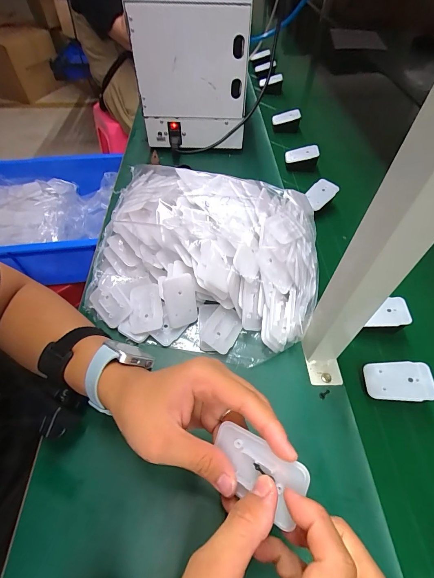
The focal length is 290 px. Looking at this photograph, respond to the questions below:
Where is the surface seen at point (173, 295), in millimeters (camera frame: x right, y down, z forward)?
(-57, 8, 383)

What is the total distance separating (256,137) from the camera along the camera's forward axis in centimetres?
64.5

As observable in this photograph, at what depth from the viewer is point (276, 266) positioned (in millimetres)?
376

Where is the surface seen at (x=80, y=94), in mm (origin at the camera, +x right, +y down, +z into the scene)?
(-685, -978, 1479)

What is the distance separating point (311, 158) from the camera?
2.020 ft

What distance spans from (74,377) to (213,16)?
564 mm

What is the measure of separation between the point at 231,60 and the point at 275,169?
0.711 ft

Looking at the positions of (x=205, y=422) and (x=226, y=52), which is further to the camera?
(x=226, y=52)

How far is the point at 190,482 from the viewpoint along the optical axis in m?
0.298

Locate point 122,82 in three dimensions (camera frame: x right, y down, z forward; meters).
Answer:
(-0.385, -0.841, 1.193)

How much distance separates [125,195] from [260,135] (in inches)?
13.57

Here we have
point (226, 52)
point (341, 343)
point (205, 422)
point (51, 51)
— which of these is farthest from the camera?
point (51, 51)

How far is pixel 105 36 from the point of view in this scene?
1088mm

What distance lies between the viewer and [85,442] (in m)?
0.315

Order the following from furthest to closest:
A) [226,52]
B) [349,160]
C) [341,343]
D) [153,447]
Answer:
[349,160]
[226,52]
[341,343]
[153,447]

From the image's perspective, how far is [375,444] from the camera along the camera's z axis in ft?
1.179

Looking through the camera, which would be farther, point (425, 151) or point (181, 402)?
point (181, 402)

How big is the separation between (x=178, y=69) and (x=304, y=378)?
1.942 ft

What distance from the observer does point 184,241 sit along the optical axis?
0.400 metres

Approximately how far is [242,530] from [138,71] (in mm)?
743

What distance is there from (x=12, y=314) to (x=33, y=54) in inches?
63.36

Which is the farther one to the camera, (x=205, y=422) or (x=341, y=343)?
(x=341, y=343)

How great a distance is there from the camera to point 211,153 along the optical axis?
0.669 m
